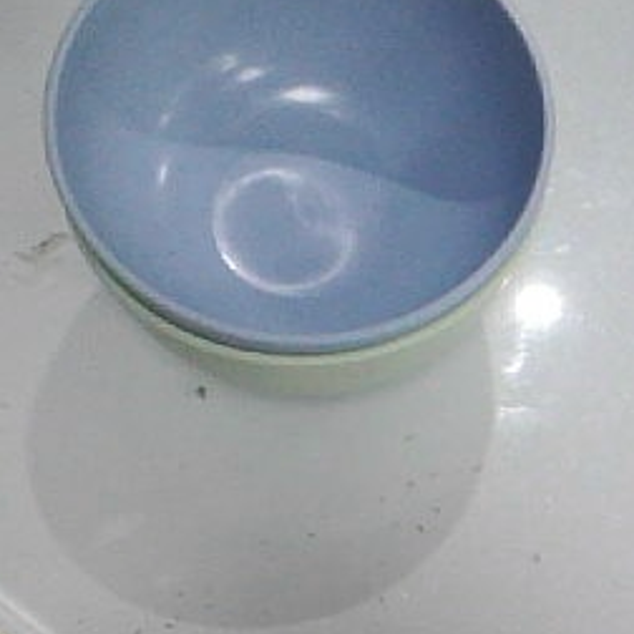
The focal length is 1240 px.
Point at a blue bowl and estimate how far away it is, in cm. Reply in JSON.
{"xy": [300, 116], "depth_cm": 39.1}
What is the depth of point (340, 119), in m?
0.390
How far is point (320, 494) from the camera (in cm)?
36.9
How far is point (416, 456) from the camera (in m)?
0.374
